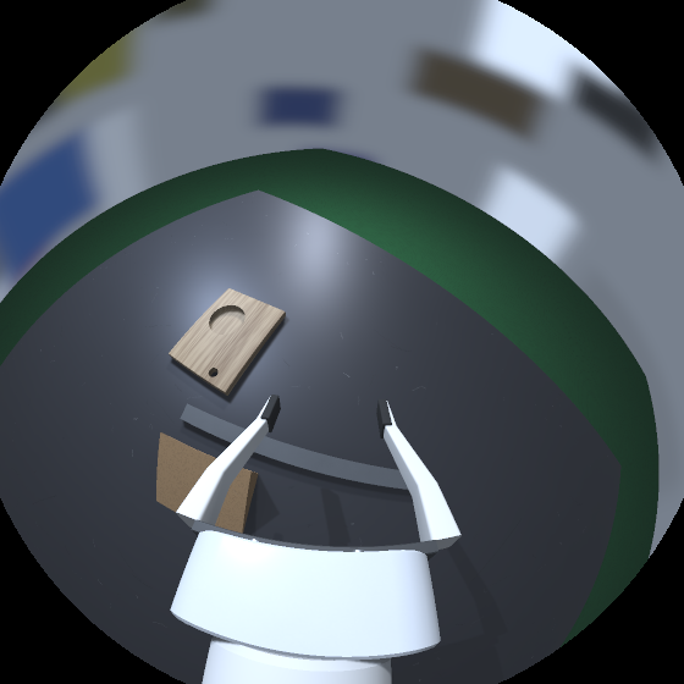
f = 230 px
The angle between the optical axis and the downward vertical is 36 degrees.
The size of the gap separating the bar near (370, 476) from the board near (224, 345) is 0.025 m.
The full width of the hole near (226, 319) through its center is 0.046 m.
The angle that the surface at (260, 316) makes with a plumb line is 90 degrees.
